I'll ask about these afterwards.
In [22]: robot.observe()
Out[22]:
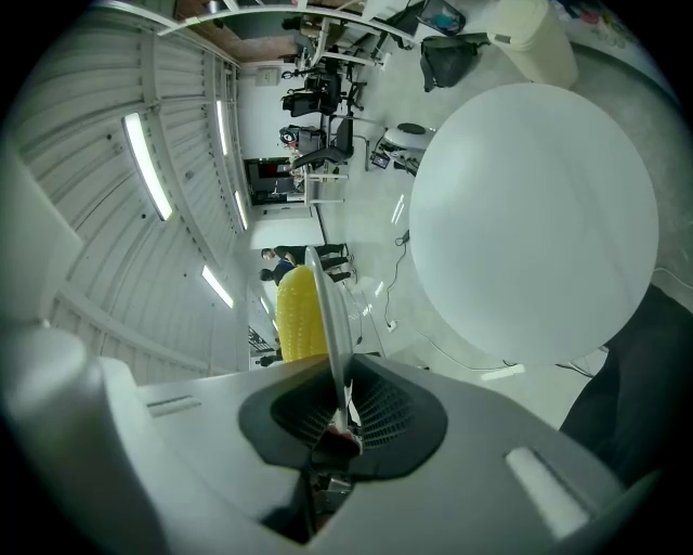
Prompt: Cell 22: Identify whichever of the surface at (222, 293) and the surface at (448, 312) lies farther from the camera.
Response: surface at (222, 293)

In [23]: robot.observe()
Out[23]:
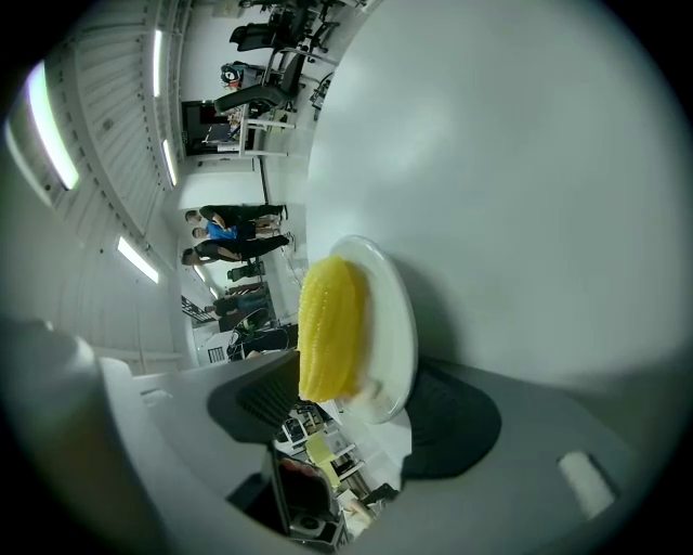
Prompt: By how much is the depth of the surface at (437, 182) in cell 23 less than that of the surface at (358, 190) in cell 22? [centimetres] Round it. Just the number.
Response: 213

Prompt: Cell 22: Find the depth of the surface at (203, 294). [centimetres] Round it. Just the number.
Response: 236

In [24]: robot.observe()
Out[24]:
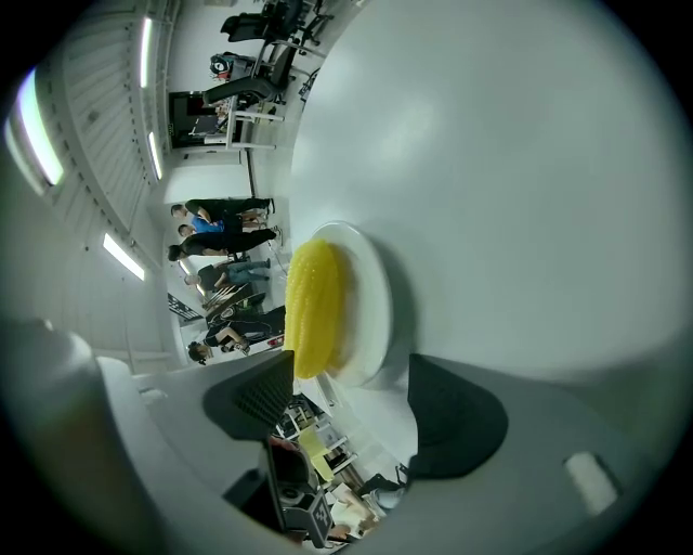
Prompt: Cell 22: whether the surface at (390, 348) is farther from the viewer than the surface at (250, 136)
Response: No

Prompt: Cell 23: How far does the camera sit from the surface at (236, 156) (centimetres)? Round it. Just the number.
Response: 350

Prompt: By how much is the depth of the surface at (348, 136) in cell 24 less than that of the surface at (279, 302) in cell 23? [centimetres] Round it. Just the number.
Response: 371

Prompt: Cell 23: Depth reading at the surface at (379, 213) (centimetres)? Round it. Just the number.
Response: 10

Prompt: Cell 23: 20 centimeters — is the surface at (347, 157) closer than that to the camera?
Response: Yes

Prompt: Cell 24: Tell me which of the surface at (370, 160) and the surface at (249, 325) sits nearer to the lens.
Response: surface at (370, 160)

